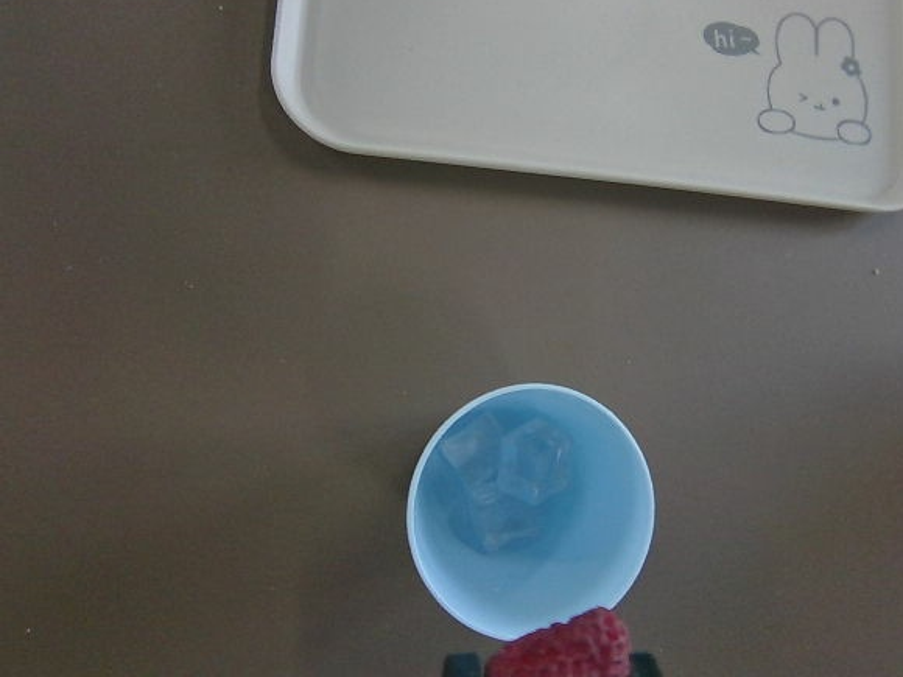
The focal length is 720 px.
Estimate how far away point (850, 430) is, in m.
0.331
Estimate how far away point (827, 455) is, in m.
0.328
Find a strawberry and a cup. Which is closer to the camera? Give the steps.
Strawberry: pixel (589, 645), depth ≈ 14.4 cm
Cup: pixel (586, 559), depth ≈ 24.8 cm
Comparison: 14.4 < 24.8
Closer to the camera: strawberry
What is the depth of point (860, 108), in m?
0.348
